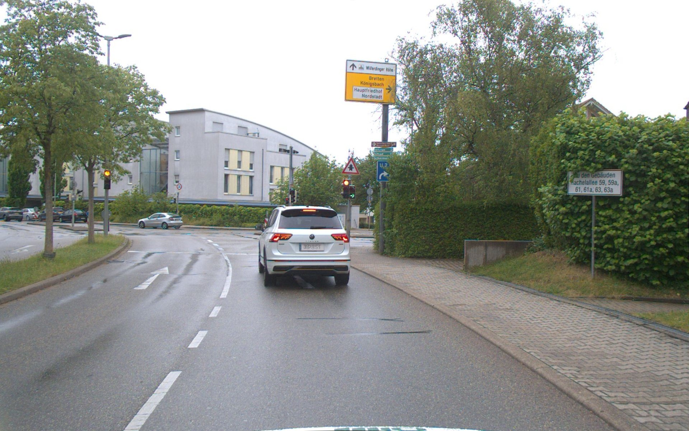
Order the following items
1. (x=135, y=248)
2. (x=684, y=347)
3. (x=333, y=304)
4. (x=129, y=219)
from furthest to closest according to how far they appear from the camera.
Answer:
(x=129, y=219) > (x=135, y=248) > (x=333, y=304) > (x=684, y=347)

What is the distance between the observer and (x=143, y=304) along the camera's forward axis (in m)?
9.77

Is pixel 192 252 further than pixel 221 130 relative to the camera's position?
No

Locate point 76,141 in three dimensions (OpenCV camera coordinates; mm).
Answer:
(-6541, -1609, 13868)

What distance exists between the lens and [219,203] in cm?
6432

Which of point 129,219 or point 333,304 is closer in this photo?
point 333,304

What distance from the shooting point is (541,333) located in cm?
743

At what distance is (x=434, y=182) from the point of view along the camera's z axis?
65.0 ft

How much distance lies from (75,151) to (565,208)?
1282 cm

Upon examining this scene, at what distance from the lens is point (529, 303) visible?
9529 mm

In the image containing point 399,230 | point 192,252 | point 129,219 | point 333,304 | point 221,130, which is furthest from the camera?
point 221,130

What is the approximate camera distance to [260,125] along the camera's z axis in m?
74.3

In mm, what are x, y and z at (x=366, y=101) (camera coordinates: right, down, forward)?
(626, -4015, 22037)

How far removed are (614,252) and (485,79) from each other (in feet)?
32.8

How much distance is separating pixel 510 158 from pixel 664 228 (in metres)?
7.93

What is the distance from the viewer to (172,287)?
12.1 m

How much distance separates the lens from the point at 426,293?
11006 millimetres

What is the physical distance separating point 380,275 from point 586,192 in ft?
17.5

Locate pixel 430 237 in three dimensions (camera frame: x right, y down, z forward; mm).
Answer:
(2737, 820, 19812)

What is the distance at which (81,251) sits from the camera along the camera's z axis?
18.1 m

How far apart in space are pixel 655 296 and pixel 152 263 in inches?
527

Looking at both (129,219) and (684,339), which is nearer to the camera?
(684,339)

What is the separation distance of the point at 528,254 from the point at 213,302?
763 cm
